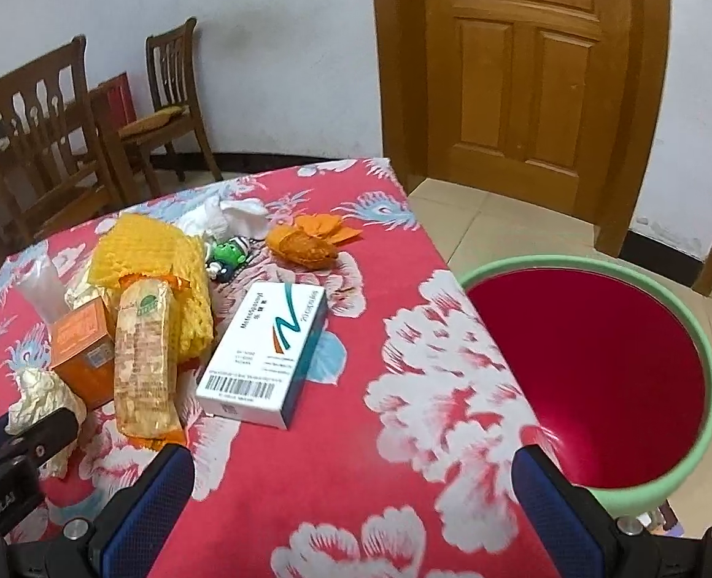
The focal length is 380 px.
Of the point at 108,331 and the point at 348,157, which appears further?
the point at 348,157

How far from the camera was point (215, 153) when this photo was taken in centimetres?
191.7

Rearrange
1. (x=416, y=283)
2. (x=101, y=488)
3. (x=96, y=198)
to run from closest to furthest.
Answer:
(x=101, y=488), (x=416, y=283), (x=96, y=198)

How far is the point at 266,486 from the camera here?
15.5 centimetres

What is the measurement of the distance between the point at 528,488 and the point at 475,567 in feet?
0.21

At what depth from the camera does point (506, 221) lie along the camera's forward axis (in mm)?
1351

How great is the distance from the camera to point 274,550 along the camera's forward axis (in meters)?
0.13

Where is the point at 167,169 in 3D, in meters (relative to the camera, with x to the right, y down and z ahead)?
(-1.169, -0.786, 2.080)

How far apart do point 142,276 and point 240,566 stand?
0.17 meters

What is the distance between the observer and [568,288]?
12.94 inches

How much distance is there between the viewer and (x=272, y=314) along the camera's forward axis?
215 mm

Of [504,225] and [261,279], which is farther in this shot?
[504,225]

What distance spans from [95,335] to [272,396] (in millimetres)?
115

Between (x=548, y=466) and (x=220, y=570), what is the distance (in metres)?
0.14

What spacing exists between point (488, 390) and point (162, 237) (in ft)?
0.81

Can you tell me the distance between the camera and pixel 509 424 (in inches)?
6.72

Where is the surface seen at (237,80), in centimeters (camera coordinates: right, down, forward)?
(-55.2, -101.6, 154.6)

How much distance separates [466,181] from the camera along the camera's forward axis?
156.6cm

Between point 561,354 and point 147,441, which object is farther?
point 561,354

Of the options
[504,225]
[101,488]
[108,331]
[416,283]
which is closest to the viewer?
[101,488]

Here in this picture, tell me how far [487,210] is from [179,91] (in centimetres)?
157.9

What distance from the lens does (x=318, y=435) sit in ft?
0.58

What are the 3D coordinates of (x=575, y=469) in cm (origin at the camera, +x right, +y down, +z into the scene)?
(27.1, 21.1, 36.5)
